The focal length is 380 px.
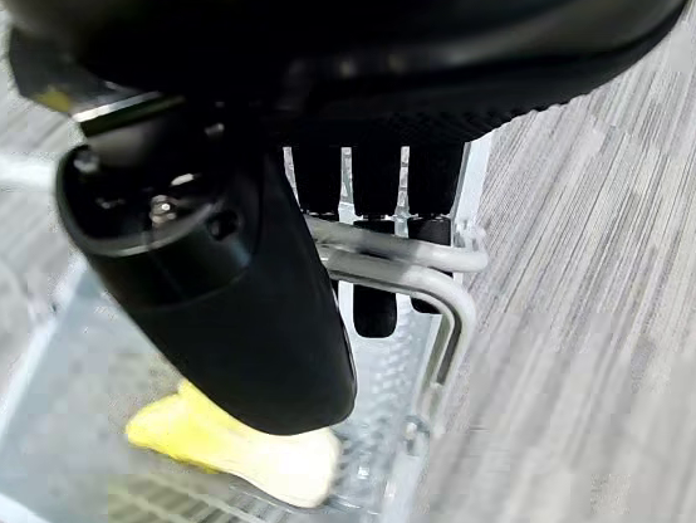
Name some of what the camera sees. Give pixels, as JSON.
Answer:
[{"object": "yellow vegetable", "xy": [243, 448]}]

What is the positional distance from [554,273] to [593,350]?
15.2 cm

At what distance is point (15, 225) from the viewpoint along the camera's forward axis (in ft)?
2.083

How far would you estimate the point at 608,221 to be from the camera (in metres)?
0.789

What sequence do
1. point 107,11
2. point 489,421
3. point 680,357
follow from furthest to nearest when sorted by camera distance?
1. point 680,357
2. point 489,421
3. point 107,11

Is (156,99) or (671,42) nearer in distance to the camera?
(156,99)

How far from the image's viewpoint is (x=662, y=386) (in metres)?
0.678

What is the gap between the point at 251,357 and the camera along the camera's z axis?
0.218 feet

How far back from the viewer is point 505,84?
5.6 cm

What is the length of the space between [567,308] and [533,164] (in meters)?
0.317

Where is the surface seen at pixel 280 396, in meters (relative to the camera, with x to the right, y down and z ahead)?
(-0.013, 0.027, 0.075)

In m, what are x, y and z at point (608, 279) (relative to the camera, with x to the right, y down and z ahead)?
(0.510, 0.036, 0.740)

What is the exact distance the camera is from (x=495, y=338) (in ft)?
2.176

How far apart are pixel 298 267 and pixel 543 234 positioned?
2.619 feet

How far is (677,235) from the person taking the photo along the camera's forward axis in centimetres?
80.3

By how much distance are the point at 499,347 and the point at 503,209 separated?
11.00 inches

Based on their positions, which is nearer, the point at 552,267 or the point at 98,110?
the point at 98,110

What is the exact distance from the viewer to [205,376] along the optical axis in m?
0.067
